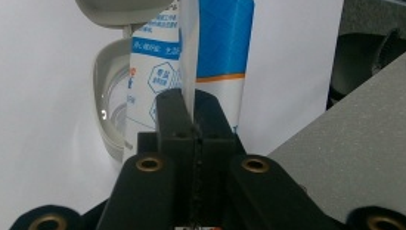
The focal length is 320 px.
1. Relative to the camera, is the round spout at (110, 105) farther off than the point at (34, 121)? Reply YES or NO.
NO
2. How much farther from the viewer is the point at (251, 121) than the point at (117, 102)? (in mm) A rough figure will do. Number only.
112
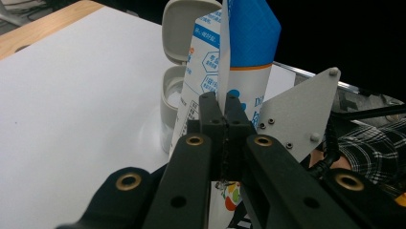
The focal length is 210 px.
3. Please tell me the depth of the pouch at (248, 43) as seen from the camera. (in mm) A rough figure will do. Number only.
119
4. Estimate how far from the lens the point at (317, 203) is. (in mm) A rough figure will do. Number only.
51
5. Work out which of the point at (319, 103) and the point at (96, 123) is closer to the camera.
point at (319, 103)
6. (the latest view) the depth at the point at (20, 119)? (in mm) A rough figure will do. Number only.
295
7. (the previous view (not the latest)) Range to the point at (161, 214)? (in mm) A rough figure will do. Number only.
61
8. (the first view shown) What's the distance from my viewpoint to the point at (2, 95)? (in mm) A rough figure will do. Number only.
273
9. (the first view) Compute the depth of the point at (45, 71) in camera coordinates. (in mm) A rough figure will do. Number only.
288
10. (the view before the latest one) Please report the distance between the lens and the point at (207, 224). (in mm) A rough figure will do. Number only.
91
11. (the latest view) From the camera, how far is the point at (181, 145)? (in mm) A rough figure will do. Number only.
75
